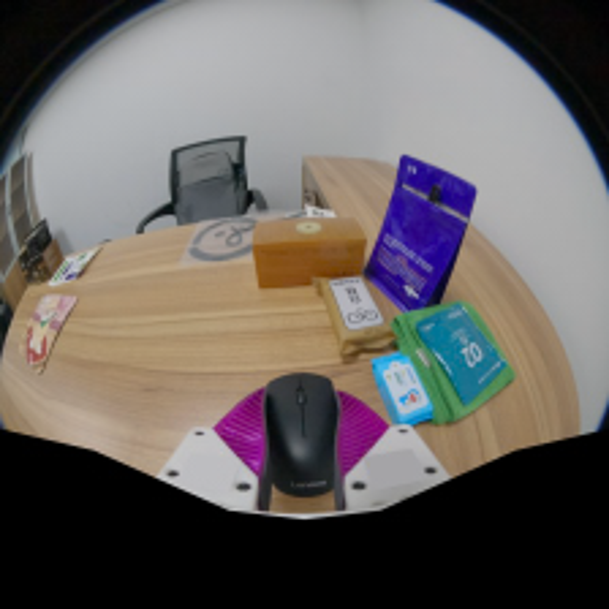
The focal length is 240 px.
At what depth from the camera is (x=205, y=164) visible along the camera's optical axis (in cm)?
89.7

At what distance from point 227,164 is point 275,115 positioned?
56.1cm

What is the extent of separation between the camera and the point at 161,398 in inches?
8.61

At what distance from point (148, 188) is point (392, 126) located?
1.644 m

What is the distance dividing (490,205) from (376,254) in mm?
506

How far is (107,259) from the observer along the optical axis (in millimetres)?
419

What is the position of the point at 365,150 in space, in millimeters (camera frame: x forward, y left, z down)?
(1273, -394, -989)

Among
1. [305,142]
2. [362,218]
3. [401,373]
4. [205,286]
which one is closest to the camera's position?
[401,373]

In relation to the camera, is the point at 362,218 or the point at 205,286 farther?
the point at 362,218

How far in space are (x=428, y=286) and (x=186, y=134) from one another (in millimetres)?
1622

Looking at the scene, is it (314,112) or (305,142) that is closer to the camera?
(314,112)

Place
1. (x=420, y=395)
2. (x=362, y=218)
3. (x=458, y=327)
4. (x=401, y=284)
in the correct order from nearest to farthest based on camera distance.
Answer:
(x=420, y=395), (x=458, y=327), (x=401, y=284), (x=362, y=218)

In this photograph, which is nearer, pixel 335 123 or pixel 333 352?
pixel 333 352

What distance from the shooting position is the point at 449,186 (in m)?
0.209

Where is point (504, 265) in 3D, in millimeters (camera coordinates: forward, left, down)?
(427, -499, -96)

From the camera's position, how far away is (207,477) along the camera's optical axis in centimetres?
6.3

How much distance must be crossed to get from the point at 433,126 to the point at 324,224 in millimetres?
802

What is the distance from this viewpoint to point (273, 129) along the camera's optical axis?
45.52 inches

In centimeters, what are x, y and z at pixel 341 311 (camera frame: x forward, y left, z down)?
(27.2, -4.2, 0.9)

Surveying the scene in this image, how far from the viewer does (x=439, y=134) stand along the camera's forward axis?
606 mm

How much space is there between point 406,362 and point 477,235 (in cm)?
54.5

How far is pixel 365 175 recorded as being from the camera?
81.9 cm

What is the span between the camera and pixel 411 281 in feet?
0.975
